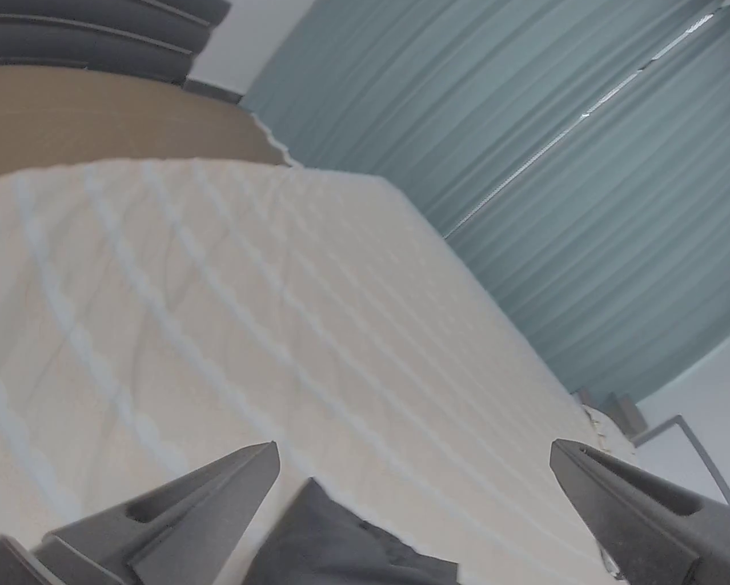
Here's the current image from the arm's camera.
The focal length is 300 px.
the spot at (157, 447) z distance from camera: 17.4 cm
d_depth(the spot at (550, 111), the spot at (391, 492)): 89.2 cm
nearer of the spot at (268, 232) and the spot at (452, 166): the spot at (268, 232)
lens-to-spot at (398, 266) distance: 70.1 cm
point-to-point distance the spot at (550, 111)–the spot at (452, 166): 59.0 cm
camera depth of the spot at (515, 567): 28.5 cm
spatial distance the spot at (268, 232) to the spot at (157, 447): 31.5 cm
